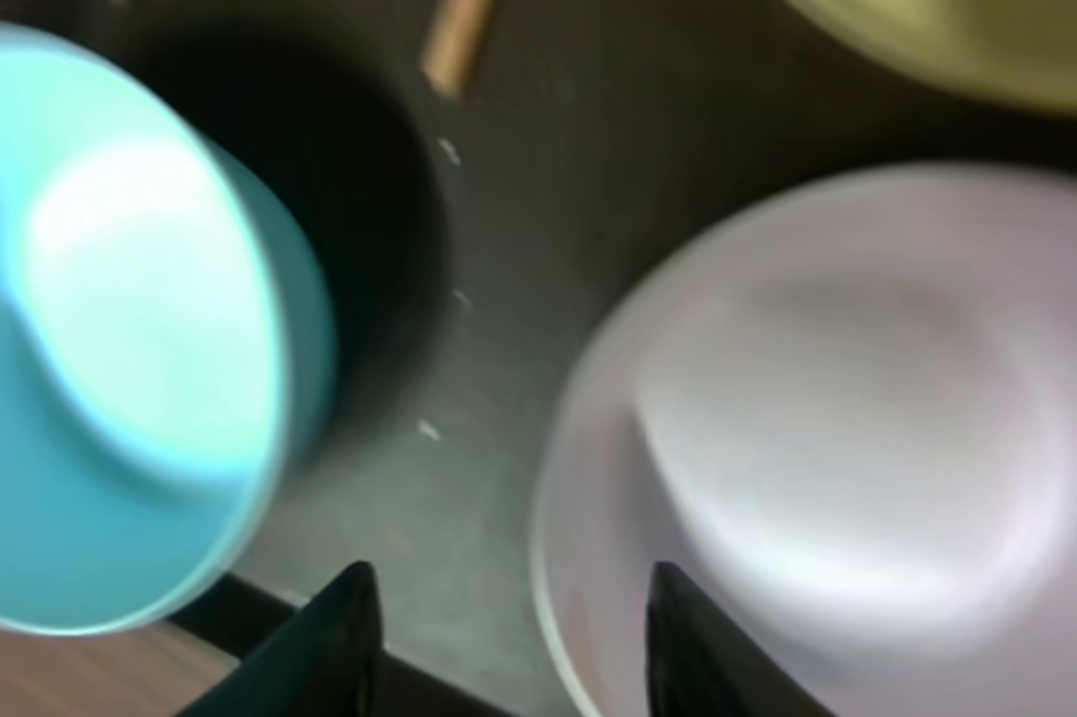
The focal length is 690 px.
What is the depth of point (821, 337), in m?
0.150
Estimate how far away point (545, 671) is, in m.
0.174
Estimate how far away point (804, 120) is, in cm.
14.5
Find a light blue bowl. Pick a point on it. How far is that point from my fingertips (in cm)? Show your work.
Where the fingertips would meet: pixel (503, 624), depth ≈ 9.5 cm
Light blue bowl: pixel (87, 345), depth ≈ 18.4 cm
Ahead = object depth - fingertip depth = 18.4 - 9.5 = 8.9 cm
Right of the fingertips ≈ -11.3 cm
Down from the fingertips ≈ -4.2 cm
Distance = √(ahead² + right² + down²) = √(8.9² + (-11.3)² + (-4.2)²) = 15.0 cm
